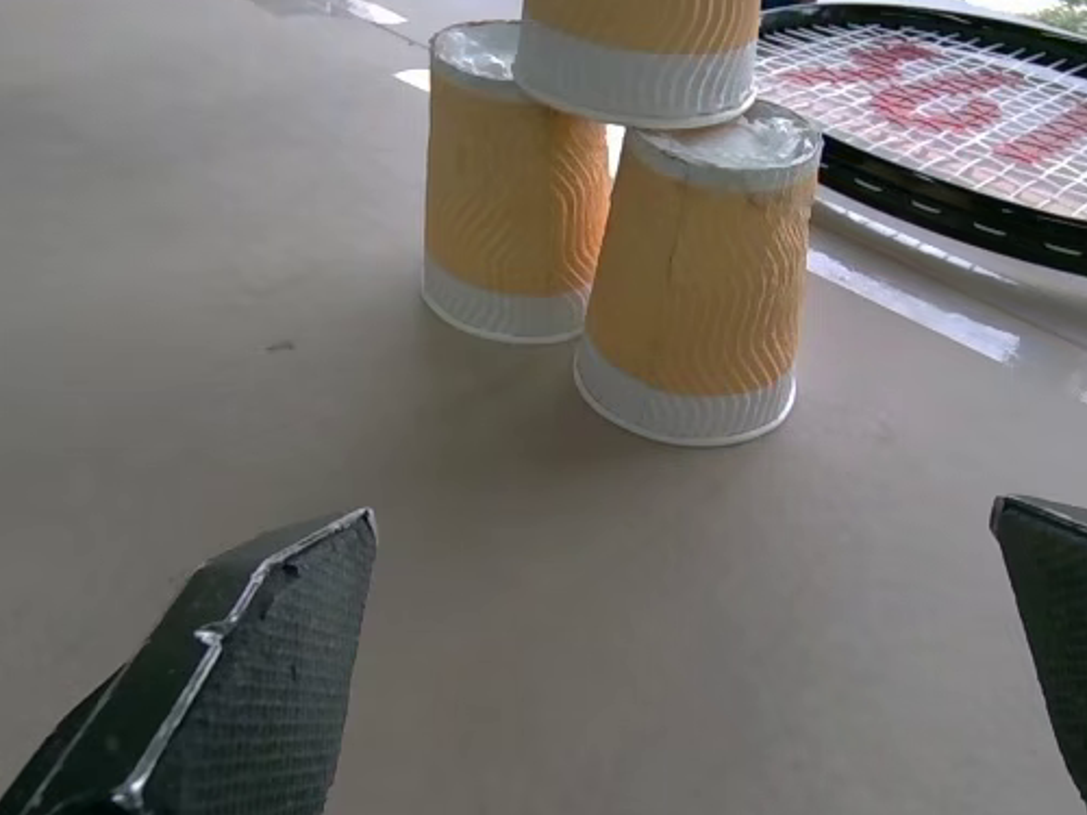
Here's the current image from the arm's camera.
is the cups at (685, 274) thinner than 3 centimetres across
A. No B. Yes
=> A
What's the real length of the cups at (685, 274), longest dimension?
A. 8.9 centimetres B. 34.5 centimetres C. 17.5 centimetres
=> A
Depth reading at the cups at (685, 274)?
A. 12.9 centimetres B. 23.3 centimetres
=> B
